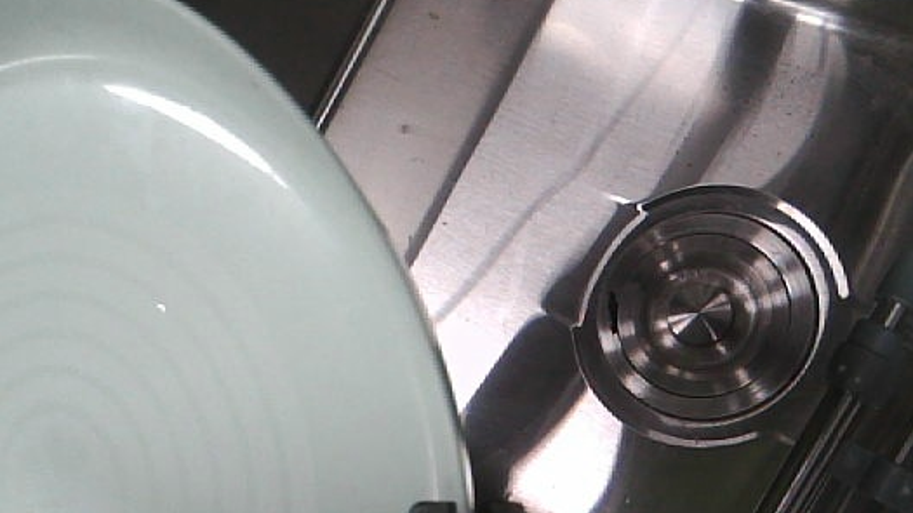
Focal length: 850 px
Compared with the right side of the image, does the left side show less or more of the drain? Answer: Less
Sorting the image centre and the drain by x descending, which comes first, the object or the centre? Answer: The object
